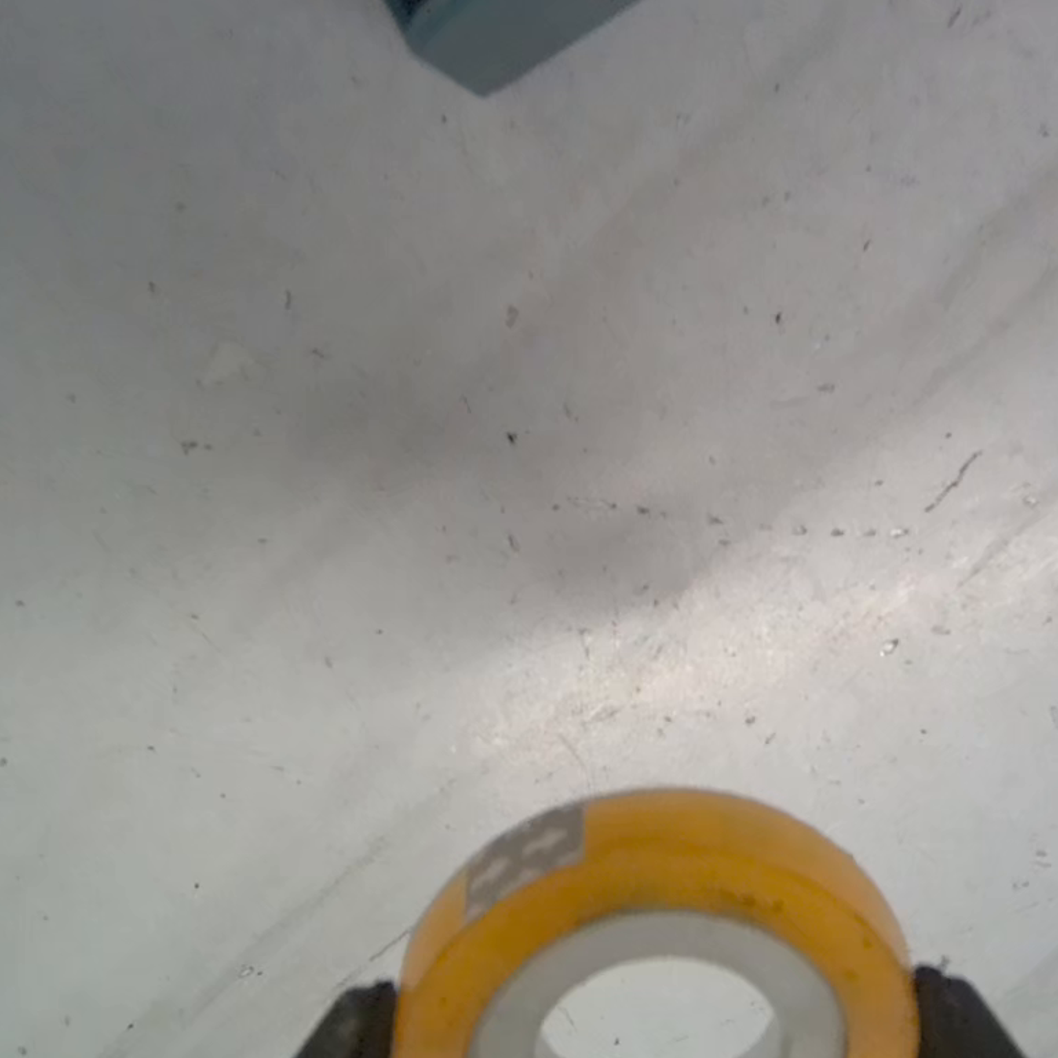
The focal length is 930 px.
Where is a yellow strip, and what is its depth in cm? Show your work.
Pixel: (656, 849)
Edges: (397, 1009), (915, 1009)
Span in pixels = 915 - 397 = 518 px
Actual span ≈ 4.9 cm
Distance = focal length × actual span / span in pixels = 930 × 4.9 / 518 = 8.8 cm
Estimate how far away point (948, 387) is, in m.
0.158
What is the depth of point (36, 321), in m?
0.143
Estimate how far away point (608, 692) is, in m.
0.169
